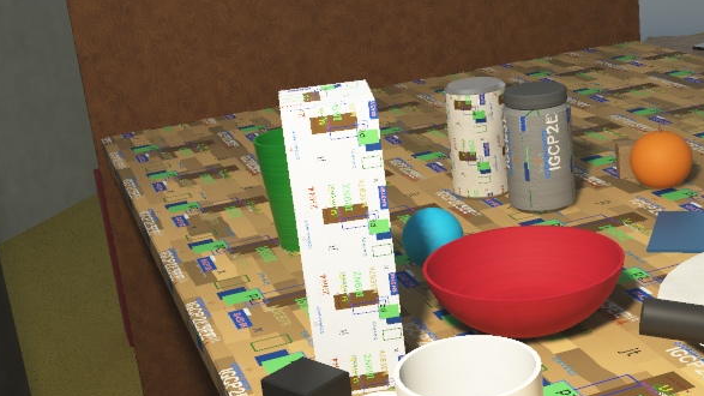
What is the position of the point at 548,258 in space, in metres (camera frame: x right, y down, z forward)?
(0.168, 0.052, 0.966)

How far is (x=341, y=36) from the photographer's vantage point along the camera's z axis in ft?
5.81

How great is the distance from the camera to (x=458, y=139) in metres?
1.20

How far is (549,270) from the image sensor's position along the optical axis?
3.156 feet

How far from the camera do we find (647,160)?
115.6 centimetres

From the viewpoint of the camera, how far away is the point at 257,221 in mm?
1241

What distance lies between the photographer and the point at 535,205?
114.6 cm

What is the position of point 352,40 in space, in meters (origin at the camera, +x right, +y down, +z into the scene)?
(0.000, -0.246, 1.777)

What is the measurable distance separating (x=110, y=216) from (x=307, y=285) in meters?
0.99

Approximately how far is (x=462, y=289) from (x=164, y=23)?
34.92 inches

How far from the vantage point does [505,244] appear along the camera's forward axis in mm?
977

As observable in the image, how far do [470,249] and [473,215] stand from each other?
8.19 inches

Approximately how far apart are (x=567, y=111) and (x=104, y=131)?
812 mm

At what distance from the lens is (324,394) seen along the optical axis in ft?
2.50
